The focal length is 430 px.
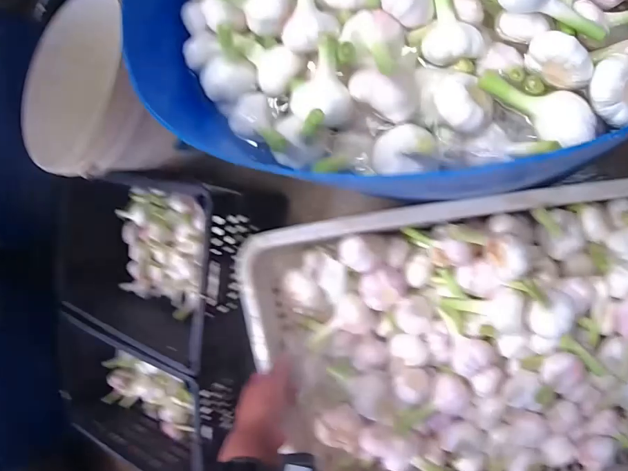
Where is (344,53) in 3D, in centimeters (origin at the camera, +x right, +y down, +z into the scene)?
(2.3, -16.0, 34.7)

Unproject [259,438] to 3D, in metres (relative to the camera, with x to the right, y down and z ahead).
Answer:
(-0.061, 0.204, 0.397)

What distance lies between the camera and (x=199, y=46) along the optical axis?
436mm

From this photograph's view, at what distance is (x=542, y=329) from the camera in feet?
1.243

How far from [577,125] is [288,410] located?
1.533 ft

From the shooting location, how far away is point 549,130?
307 millimetres

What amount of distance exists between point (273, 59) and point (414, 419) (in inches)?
17.27

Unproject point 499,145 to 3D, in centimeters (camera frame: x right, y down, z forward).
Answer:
(15.8, -8.1, 33.8)

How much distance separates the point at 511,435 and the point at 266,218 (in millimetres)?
571

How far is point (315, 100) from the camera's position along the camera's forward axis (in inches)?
14.52

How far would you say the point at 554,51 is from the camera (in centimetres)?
29.1

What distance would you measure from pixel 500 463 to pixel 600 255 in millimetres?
280

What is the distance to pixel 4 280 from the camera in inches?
32.71

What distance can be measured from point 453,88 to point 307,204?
481 mm

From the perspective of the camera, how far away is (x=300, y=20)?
37.3 centimetres

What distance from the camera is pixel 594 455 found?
36.5cm

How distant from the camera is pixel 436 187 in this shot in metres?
0.348
